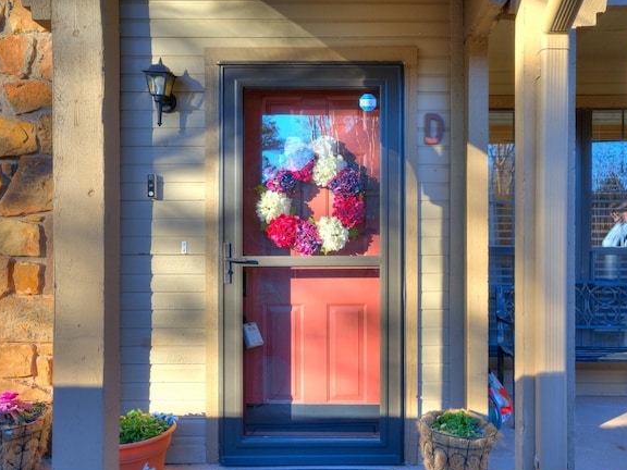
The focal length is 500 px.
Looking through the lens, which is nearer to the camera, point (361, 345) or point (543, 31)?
point (543, 31)

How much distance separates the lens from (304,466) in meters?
2.65

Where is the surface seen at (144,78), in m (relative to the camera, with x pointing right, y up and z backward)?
(-0.91, 0.84, -2.71)

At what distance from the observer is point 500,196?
383 centimetres

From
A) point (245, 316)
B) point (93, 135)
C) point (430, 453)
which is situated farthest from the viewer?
point (245, 316)

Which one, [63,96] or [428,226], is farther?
[428,226]

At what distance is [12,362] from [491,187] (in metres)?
3.38

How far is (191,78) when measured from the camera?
270cm

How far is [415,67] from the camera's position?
105 inches

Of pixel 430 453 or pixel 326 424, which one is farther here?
pixel 326 424

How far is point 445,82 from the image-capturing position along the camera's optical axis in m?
2.69

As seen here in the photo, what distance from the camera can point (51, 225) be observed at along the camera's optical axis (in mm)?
2776

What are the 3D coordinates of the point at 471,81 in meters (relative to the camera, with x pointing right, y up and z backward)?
(0.82, 0.79, -2.57)

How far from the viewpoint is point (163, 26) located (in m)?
2.71

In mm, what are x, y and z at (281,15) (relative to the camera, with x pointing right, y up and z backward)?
(-171, 1171, -2686)

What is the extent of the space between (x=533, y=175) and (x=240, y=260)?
155cm

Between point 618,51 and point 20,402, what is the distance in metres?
4.40

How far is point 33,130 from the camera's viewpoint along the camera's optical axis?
110 inches

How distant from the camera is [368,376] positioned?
2.75 m

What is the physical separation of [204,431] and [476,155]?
205 centimetres

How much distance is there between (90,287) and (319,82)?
5.40 feet

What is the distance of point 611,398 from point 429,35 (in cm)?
293

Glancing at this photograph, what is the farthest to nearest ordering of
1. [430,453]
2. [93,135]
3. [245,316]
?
[245,316] → [430,453] → [93,135]
